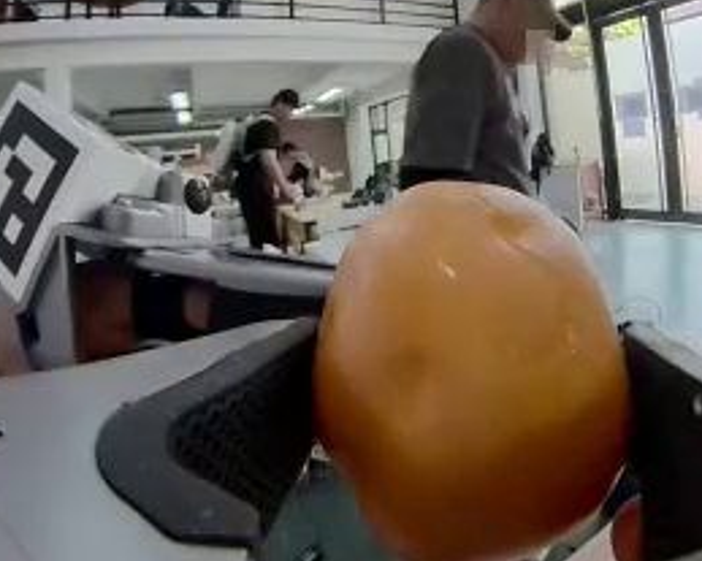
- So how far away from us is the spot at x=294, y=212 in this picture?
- That's 311.6 centimeters.
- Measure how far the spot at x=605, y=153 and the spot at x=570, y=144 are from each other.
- That's roughly 48.3 centimeters.
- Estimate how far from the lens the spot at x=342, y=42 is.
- 423.3 centimeters or so.
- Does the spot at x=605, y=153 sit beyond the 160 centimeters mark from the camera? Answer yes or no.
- yes
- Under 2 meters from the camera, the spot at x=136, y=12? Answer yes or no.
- no
